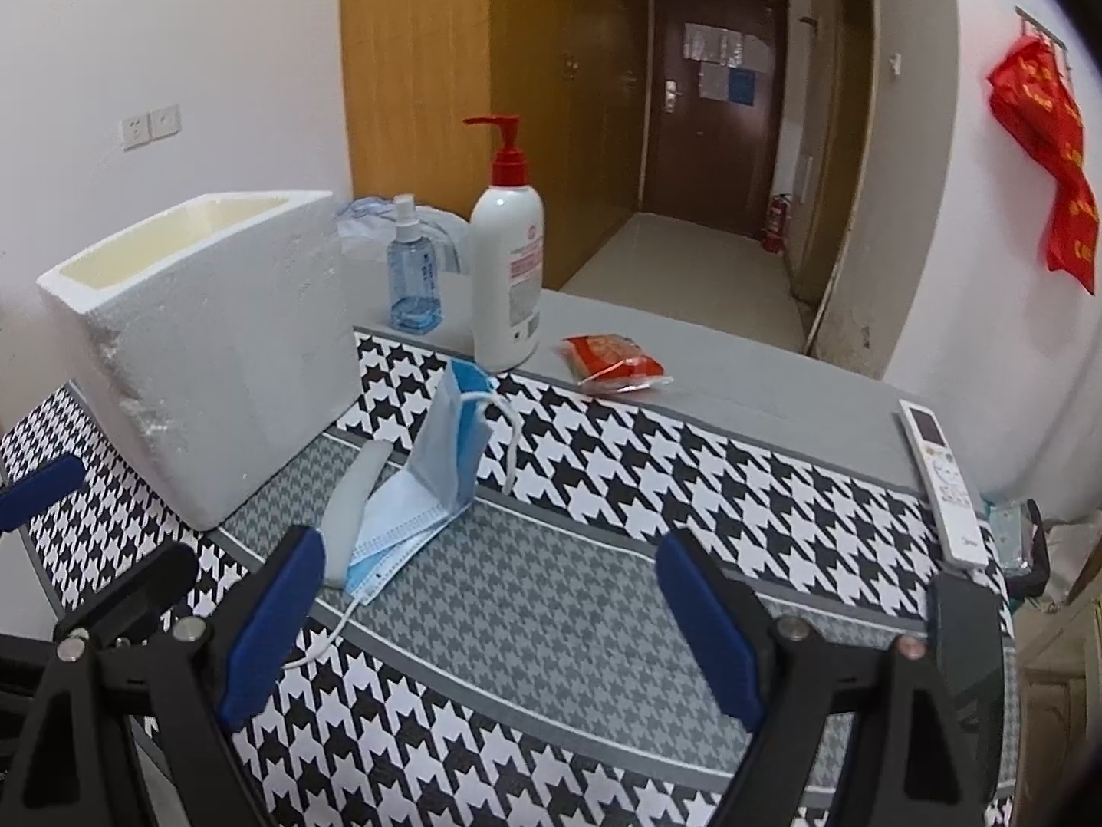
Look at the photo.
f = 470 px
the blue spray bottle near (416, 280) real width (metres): 0.046
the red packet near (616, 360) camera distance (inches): 13.7
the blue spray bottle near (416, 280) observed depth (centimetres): 41.3
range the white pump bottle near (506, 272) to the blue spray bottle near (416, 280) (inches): 4.6
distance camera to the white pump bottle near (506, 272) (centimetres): 32.9
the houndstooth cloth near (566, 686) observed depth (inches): 7.4
